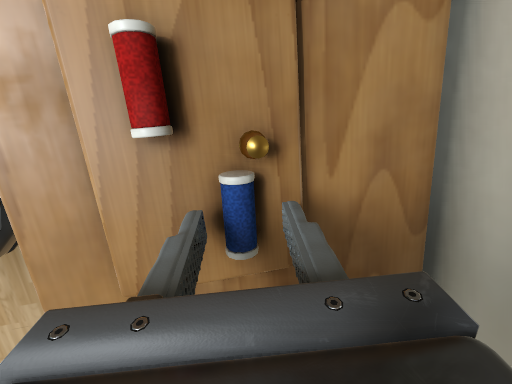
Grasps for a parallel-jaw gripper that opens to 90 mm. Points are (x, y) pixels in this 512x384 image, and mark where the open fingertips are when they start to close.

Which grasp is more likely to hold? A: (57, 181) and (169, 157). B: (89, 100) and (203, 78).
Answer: B

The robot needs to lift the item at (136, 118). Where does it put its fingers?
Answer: [[106, 89], [185, 81]]

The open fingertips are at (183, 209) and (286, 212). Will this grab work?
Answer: Yes

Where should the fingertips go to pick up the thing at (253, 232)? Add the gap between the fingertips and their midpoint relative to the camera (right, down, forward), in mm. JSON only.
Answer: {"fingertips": [[205, 214], [268, 207]], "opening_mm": 44, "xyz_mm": [-12, 13, 177]}

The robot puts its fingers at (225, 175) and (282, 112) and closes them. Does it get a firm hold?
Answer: No

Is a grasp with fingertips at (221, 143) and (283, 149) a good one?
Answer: Yes

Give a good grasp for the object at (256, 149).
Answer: [[211, 136], [292, 151]]

